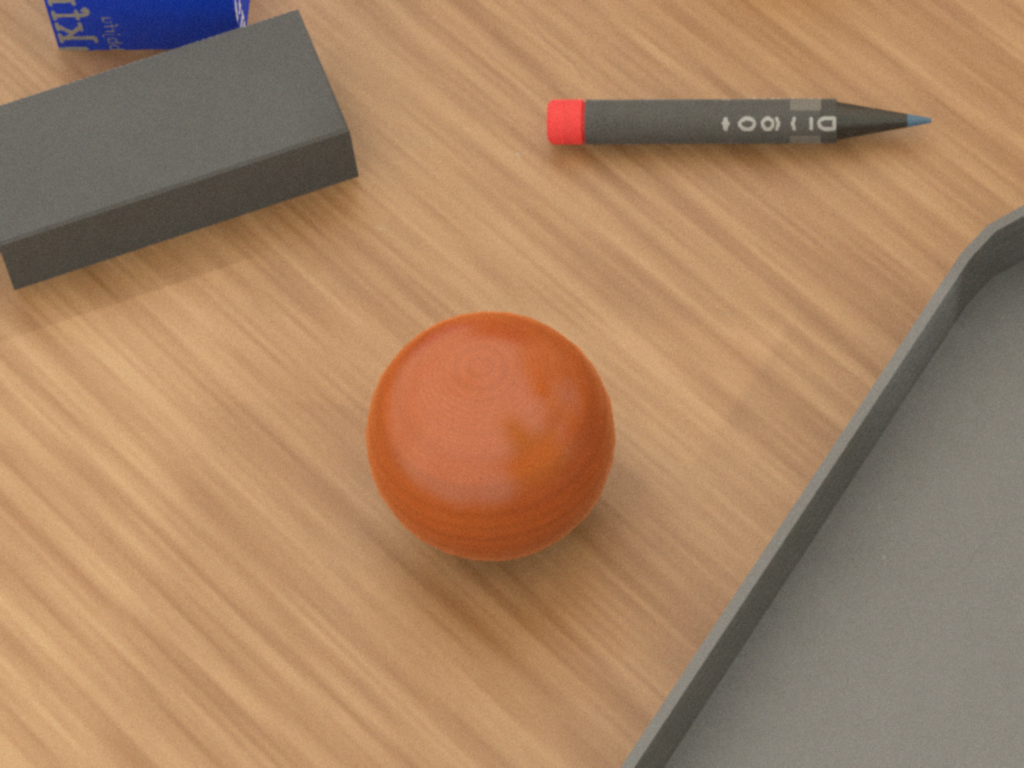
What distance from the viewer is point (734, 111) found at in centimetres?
80.1

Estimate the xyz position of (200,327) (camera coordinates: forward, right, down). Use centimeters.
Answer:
(79.1, -7.6, -1.4)

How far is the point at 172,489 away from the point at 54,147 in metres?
0.10

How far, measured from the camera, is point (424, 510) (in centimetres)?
71.5

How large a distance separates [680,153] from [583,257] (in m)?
0.04

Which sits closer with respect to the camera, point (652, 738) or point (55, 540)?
point (652, 738)

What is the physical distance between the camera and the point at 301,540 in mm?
755

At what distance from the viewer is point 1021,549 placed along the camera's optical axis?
735mm

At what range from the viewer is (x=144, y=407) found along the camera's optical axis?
77.9 centimetres

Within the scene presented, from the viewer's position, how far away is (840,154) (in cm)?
80.5

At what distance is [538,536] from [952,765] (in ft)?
0.34

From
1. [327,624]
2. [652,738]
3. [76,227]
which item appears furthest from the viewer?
[76,227]

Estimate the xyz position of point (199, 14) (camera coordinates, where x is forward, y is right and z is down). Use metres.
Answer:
(0.828, -0.080, -0.095)

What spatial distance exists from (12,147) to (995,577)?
0.27 metres

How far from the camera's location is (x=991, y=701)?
714 millimetres

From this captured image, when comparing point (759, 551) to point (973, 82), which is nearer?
point (759, 551)

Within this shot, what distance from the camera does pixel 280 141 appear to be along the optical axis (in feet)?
2.61
